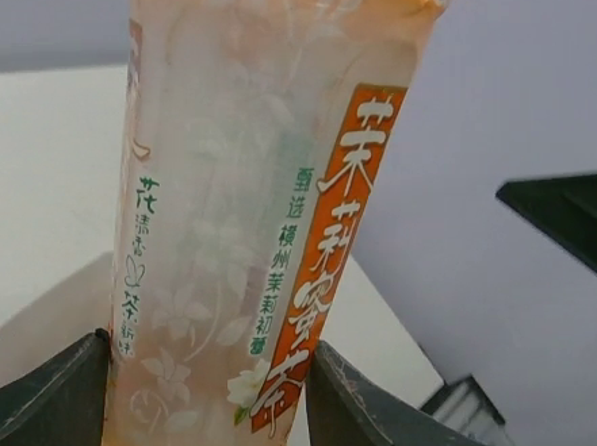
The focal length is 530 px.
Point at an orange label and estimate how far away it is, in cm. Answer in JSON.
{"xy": [345, 181], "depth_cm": 10.2}
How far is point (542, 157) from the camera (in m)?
0.697
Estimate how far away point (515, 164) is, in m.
0.722
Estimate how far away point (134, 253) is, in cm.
11.1
